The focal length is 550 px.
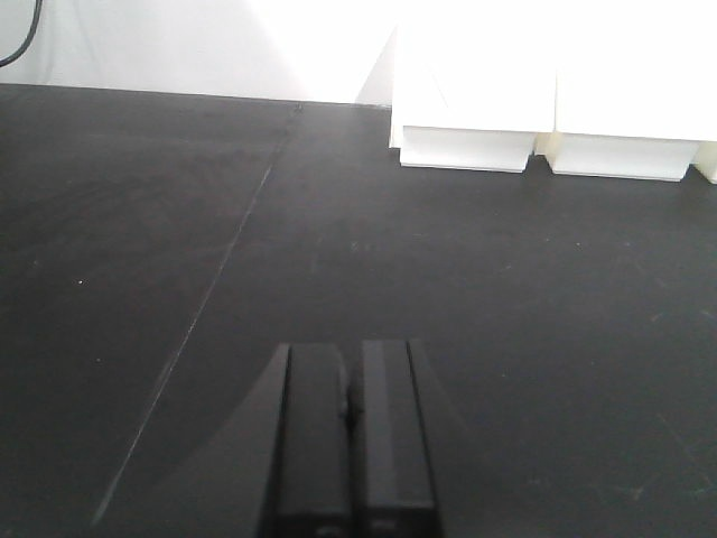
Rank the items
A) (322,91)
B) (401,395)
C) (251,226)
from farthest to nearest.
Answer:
(322,91) > (251,226) > (401,395)

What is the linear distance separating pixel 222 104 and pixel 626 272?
0.53 meters

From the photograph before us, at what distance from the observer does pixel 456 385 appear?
0.32m

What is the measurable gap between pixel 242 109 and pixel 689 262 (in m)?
0.53

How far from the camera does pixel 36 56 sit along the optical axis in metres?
0.77

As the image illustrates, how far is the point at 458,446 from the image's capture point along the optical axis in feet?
0.27

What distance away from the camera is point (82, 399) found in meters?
0.30

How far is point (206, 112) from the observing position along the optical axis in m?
0.71

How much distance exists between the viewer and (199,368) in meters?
0.33

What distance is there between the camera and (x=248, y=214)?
0.49 m

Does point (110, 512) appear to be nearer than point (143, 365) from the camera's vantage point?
Yes

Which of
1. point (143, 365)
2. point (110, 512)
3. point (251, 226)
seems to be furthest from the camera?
point (251, 226)

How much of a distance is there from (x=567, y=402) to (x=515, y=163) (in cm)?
31.2

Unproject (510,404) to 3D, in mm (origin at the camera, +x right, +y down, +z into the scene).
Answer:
(91, 90, 312)

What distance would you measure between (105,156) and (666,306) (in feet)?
1.75

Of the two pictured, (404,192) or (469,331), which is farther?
(404,192)

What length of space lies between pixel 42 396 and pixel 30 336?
0.184 feet

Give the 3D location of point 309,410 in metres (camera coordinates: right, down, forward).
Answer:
(-0.006, 0.028, 0.092)

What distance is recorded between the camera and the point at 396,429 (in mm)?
86

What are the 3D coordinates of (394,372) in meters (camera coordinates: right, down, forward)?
(0.009, 0.023, 0.100)

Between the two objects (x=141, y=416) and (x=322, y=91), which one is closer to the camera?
(x=141, y=416)

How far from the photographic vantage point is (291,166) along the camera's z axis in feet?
1.89
